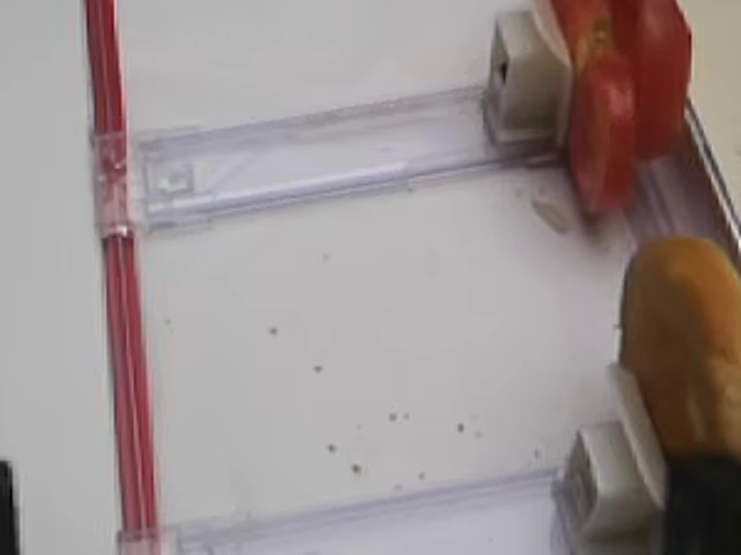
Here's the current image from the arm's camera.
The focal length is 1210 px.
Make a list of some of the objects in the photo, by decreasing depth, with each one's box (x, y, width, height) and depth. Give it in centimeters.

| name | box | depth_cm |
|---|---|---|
| clear plastic rail | [99, 87, 456, 146] | 40.5 |
| red tomato slice | [568, 50, 69, 163] | 34.5 |

